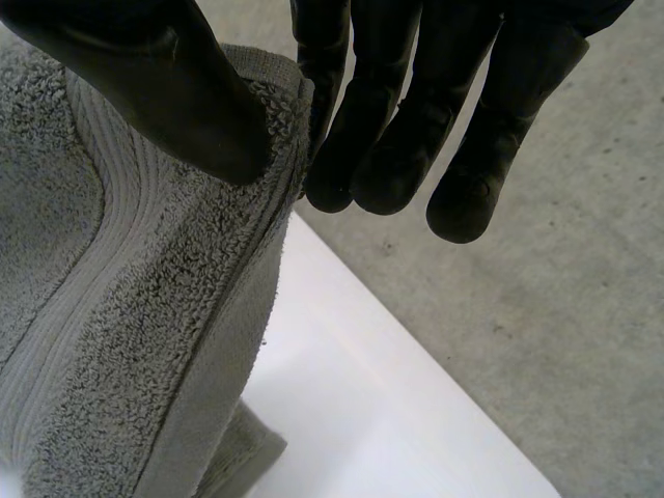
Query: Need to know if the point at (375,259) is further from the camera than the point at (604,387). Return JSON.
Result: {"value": true}
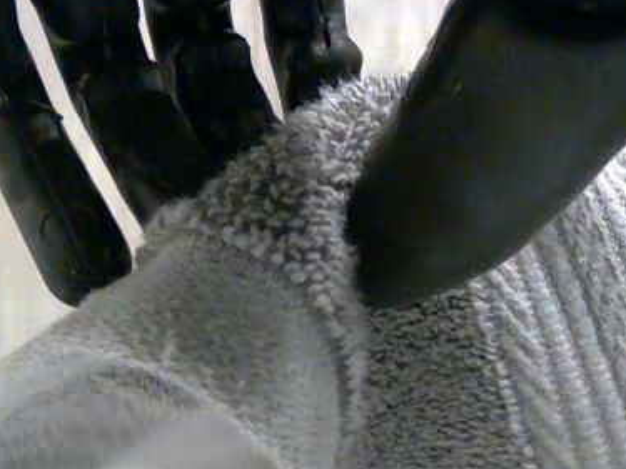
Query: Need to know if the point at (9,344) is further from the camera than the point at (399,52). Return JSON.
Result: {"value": false}
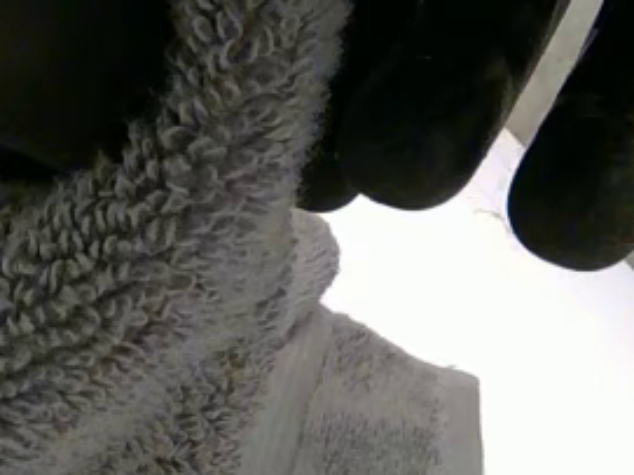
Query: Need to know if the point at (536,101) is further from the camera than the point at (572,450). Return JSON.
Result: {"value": true}
